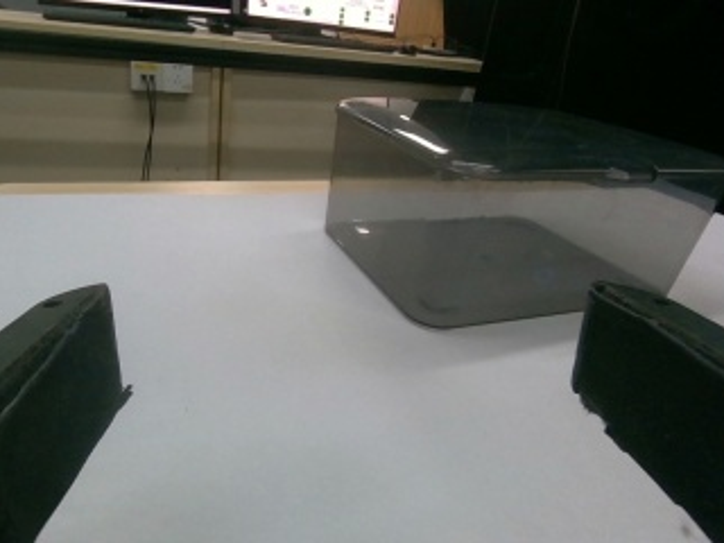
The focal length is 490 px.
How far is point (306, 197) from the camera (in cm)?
46.9
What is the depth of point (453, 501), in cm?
19.0
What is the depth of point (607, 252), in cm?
30.8
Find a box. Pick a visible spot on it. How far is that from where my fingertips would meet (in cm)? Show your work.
Where the fingertips would meet: pixel (339, 304), depth ≈ 11.4 cm
Box: pixel (521, 216), depth ≈ 26.9 cm
Forward = object depth - fingertip depth = 26.9 - 11.4 = 15.5 cm
Right of the fingertips ≈ 11.4 cm
Down from the fingertips ≈ -3.8 cm
Straight-line distance = sqrt(forward^2 + right^2 + down^2) = sqrt(15.5^2 + 11.4^2 + (-3.8)^2) = 19.6 cm
